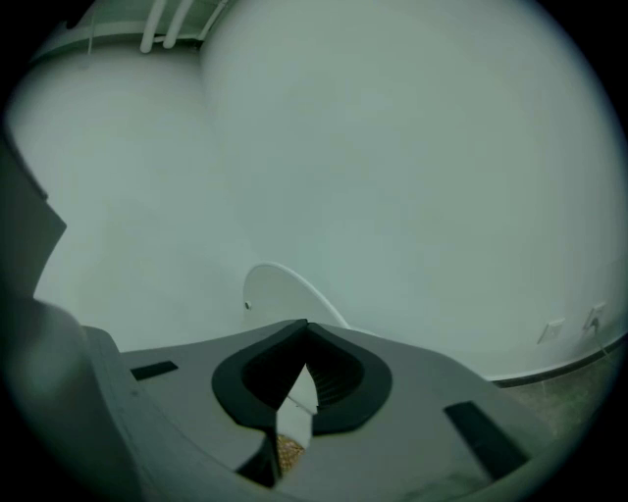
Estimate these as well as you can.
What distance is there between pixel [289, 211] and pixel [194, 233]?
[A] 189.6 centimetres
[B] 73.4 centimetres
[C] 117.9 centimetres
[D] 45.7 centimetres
D

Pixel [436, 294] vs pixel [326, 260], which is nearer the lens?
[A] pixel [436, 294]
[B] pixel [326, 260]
A

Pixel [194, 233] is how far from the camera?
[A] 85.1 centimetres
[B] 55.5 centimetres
B

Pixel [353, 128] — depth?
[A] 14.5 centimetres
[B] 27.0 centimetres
B

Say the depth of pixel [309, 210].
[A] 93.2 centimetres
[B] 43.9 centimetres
B

